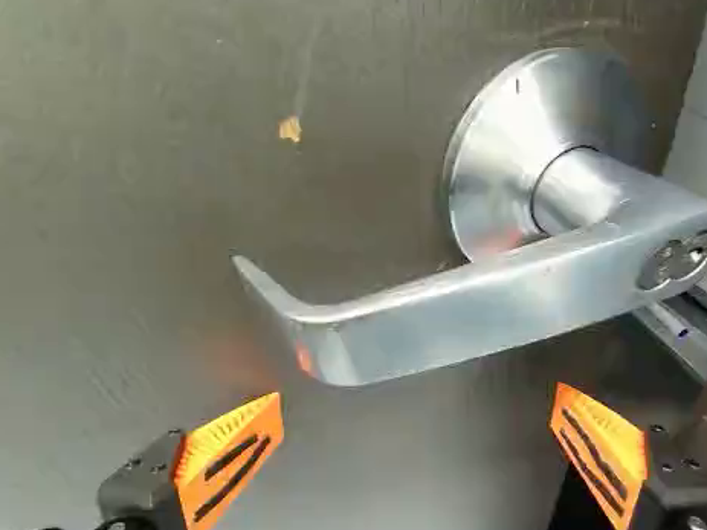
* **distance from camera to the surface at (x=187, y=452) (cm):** 13
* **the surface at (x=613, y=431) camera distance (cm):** 12
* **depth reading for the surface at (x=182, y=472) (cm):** 12
